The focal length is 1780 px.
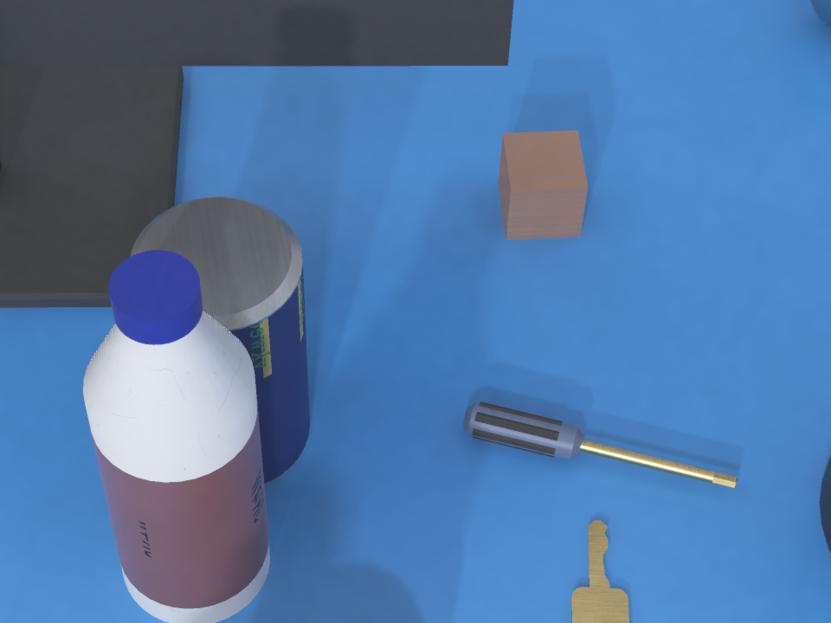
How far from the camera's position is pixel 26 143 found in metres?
0.859

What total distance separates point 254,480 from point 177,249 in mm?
93

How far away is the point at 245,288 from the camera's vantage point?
668mm

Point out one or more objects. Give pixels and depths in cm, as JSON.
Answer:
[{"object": "block", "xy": [542, 184], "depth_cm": 81.7}, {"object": "screwdriver", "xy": [564, 440], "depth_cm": 75.8}]

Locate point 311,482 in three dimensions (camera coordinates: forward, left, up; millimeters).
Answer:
(760, 44, -73)

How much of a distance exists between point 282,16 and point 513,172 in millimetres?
129

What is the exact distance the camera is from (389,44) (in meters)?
0.795

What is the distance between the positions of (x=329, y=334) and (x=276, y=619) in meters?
0.144

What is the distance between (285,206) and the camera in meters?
0.852

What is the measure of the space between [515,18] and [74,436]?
1.086ft

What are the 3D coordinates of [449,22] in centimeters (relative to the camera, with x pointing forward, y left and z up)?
(78.5, -1.5, 12.8)

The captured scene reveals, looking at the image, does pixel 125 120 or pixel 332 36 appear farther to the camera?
pixel 125 120

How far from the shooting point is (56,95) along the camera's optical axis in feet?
2.883

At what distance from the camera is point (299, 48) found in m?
0.796

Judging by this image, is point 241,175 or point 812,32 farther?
point 812,32

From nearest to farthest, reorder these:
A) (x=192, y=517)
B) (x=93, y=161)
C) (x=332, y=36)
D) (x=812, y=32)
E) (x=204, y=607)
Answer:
(x=192, y=517), (x=204, y=607), (x=332, y=36), (x=93, y=161), (x=812, y=32)

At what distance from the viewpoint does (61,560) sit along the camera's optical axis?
2.409 ft

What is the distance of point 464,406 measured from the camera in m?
0.785
